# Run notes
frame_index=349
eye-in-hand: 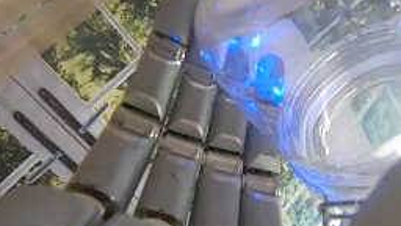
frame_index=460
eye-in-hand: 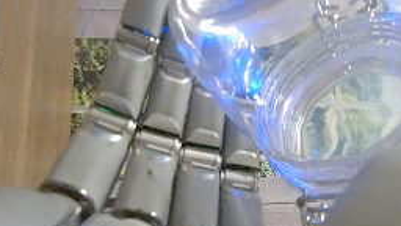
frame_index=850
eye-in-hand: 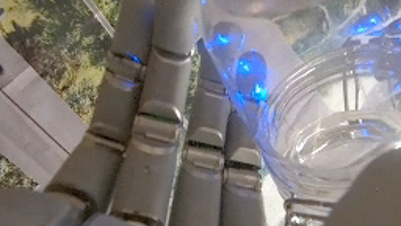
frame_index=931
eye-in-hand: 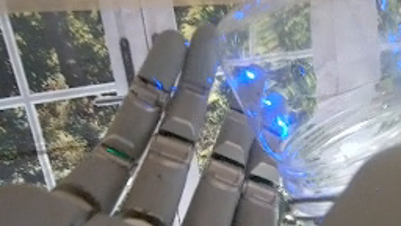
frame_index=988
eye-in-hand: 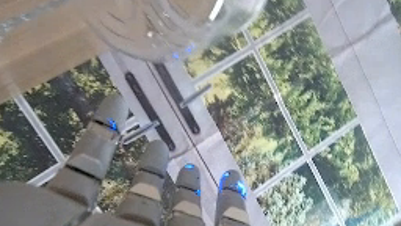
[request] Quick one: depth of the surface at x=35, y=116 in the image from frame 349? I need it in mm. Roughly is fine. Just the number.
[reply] 560
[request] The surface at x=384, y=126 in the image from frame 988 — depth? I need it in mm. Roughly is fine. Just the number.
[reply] 610
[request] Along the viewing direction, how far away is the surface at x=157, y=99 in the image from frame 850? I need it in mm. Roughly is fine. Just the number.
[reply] 110
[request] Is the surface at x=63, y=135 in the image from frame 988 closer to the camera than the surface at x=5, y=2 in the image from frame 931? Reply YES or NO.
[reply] NO.
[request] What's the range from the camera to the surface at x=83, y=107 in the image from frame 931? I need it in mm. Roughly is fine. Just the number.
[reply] 537
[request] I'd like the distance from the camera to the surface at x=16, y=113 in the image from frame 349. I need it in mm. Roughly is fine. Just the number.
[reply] 553
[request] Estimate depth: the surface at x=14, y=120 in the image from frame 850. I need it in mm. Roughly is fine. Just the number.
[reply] 507
